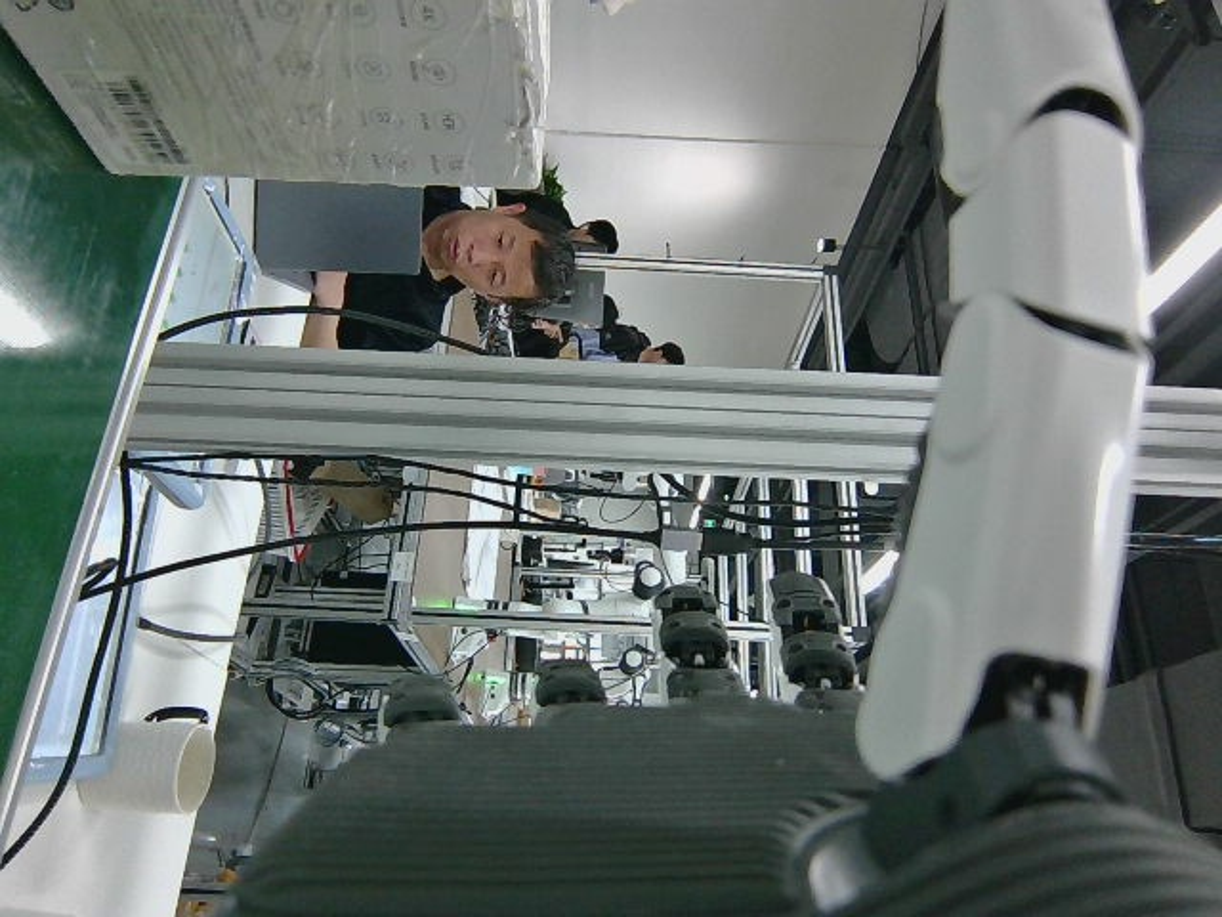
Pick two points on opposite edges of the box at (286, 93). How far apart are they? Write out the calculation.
Physical span ≈ 16.3 cm
Edge pixels: (52, 93), (545, 93)
Apparent span = 545 - 52 = 493 px
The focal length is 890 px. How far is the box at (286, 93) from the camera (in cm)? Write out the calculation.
Distance from the camera = focal length × physical span / apparent span = 890 × 16.3 / 493 = 29.4 cm
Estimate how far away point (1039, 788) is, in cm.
6.9
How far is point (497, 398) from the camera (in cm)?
50.9
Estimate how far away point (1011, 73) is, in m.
0.088
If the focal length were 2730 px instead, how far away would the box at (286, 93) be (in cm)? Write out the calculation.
Distance from the camera = focal length × physical span / apparent span = 2730 × 16.3 / 493 = 90.3 cm
